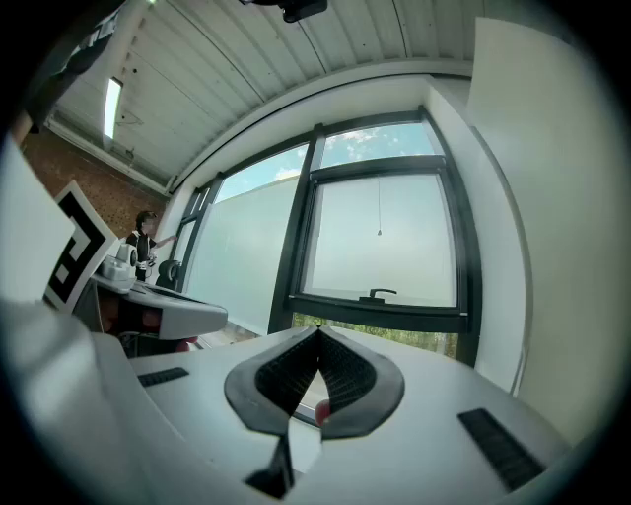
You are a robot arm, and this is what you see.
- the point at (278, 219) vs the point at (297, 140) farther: The point at (297, 140).
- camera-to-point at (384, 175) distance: 808 millimetres.
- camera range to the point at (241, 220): 1309 millimetres.
